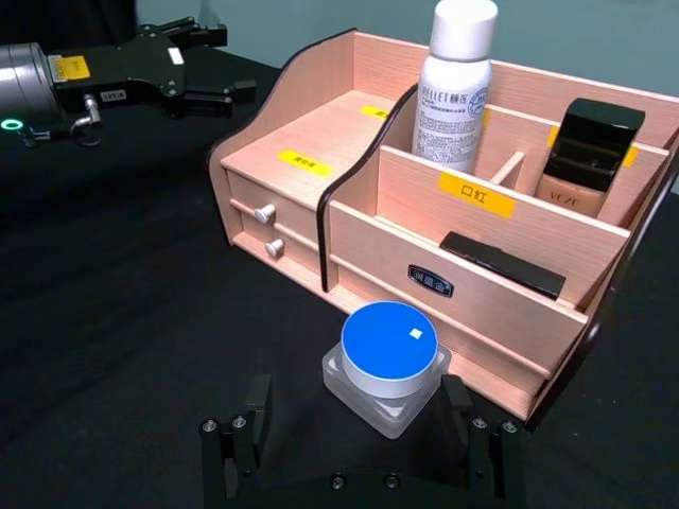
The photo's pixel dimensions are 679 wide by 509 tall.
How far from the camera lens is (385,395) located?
0.748ft

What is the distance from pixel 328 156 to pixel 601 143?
0.609ft

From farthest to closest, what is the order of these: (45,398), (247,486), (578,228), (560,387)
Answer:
(45,398), (578,228), (560,387), (247,486)

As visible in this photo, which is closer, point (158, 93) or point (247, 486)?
point (247, 486)

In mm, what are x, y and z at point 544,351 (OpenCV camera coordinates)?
(112, 52, 224)

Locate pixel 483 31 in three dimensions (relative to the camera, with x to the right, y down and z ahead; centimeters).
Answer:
(8.2, -12.6, 23.3)

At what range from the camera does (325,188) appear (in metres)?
0.301

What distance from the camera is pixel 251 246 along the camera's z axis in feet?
1.225

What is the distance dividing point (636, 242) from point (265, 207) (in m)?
0.236

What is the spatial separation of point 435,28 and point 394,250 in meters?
0.133

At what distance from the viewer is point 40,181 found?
0.468 meters

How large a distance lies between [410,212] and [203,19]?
72.1 cm

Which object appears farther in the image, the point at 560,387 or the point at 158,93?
the point at 158,93

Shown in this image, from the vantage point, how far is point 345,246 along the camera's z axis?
0.946 feet

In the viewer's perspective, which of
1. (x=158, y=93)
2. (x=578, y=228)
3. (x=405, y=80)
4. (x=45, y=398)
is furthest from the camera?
(x=405, y=80)

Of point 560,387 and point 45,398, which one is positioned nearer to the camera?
point 560,387

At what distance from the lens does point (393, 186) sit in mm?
306

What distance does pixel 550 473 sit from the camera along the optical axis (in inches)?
9.25

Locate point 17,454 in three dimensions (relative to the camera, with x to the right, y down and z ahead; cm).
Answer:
(-19.4, 12.2, 25.2)

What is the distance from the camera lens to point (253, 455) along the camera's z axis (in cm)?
12.7

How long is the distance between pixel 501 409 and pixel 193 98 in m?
0.324

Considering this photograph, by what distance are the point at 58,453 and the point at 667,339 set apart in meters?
0.411

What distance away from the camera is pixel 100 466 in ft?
0.805
